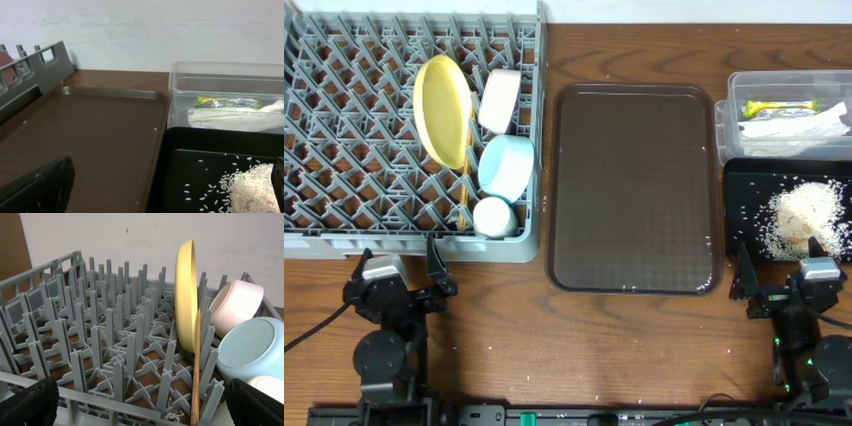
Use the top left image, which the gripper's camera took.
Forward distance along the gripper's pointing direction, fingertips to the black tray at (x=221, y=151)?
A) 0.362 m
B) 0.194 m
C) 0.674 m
B) 0.194 m
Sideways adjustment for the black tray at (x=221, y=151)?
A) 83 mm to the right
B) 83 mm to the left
A) 83 mm to the right
